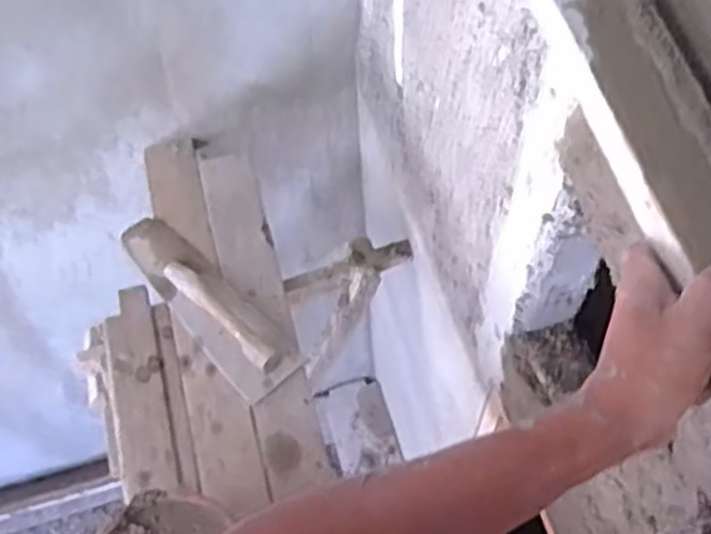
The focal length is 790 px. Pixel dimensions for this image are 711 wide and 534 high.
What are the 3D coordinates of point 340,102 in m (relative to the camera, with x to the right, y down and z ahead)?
(-0.036, -0.395, 1.894)

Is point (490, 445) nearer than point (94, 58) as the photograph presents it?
Yes

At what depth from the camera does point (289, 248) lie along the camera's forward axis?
7.837 feet

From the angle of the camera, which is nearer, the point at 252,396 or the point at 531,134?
the point at 531,134

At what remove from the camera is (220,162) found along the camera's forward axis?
6.100 ft

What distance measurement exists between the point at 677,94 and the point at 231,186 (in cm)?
140.5

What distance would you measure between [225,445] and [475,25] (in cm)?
90.5

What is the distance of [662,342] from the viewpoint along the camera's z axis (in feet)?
1.364

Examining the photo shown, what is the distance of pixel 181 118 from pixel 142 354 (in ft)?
1.905

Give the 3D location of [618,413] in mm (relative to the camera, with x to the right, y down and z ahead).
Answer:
(138, 76, 415)

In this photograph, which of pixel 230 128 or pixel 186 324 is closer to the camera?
pixel 186 324

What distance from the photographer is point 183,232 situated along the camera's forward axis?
1745mm

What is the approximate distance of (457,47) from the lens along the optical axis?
1.076 meters

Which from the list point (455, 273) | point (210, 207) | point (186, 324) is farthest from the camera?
point (210, 207)

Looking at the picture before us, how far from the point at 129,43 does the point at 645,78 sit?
135.0cm

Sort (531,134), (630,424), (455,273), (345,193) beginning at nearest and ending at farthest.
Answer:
(630,424) < (531,134) < (455,273) < (345,193)

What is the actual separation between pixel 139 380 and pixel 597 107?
4.096 feet

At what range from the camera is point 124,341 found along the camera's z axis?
161.6 cm

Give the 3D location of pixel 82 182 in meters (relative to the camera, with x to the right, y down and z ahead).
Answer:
(-0.672, -0.208, 1.951)

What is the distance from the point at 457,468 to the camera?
1.394 feet

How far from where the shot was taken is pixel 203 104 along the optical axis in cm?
182.4

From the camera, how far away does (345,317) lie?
5.737 ft

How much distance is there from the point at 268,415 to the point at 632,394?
44.65 inches
